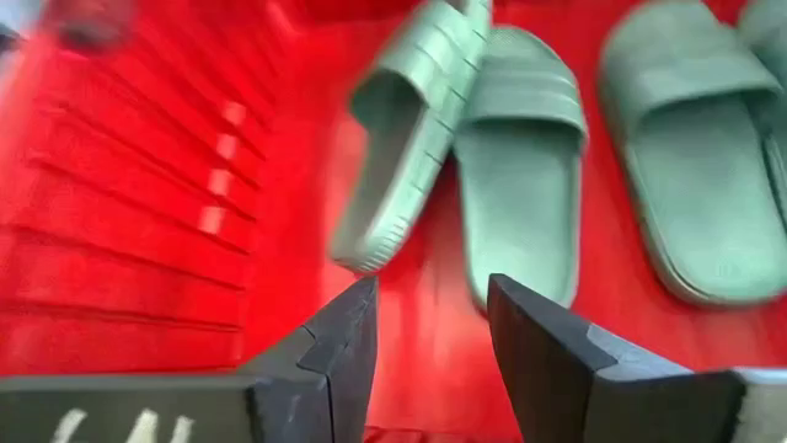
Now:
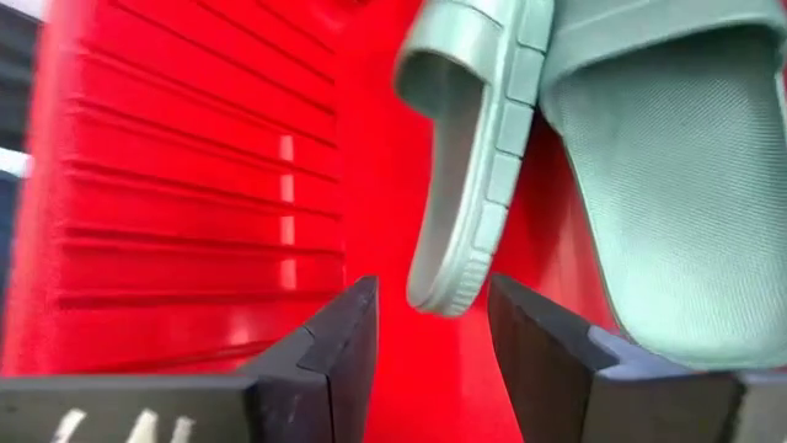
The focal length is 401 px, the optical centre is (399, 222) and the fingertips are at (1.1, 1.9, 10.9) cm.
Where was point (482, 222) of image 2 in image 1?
[406, 200]
